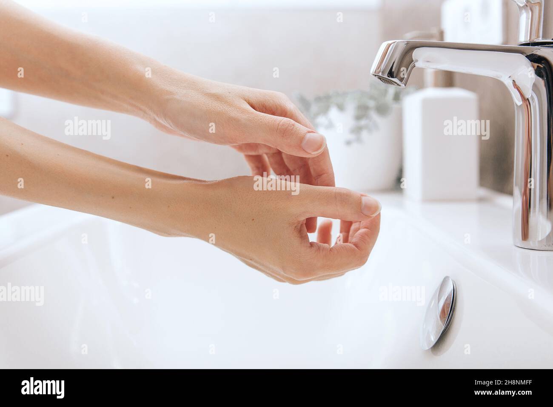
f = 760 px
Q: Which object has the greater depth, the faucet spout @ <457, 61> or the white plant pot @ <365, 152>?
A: the white plant pot
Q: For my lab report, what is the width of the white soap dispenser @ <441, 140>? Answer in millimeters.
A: 90 mm
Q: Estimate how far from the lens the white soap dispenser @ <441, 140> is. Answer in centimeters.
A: 80.2 cm
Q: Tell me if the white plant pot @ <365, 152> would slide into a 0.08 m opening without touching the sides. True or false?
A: false
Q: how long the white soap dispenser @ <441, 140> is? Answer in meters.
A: 0.179 m
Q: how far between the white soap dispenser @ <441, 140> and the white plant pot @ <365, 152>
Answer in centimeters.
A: 12.1 cm
